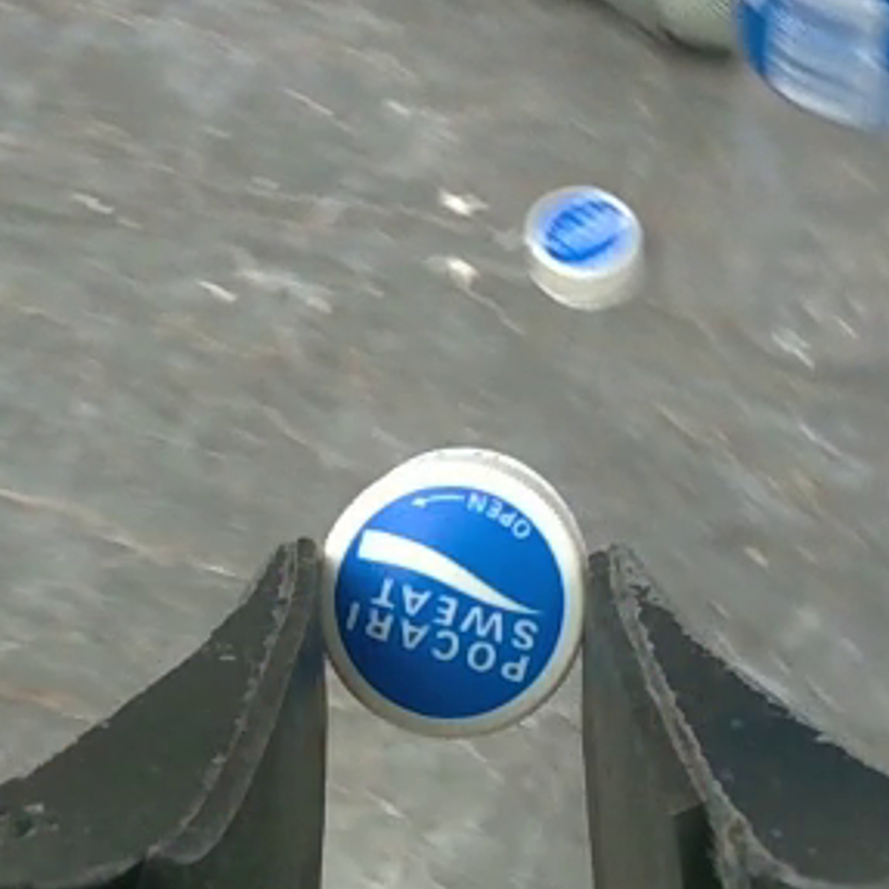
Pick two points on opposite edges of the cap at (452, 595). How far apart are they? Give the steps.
Real size ≈ 2.9 cm
Endpoints: (446, 736), (460, 451)
Size in pixels = √((460 - 446)² + (736 - 451)²) = 285 px
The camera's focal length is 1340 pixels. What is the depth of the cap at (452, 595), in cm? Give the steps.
Depth = focal length · real size / size in pixels = 1340 · 2.9 / 285 = 13.6 cm
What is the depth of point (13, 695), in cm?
34.5
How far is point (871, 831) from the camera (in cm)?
7.3
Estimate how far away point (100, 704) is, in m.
0.339
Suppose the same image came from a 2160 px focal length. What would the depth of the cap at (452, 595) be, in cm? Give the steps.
Depth = focal length · real size / size in pixels = 2160 · 2.9 / 285 = 22.0 cm
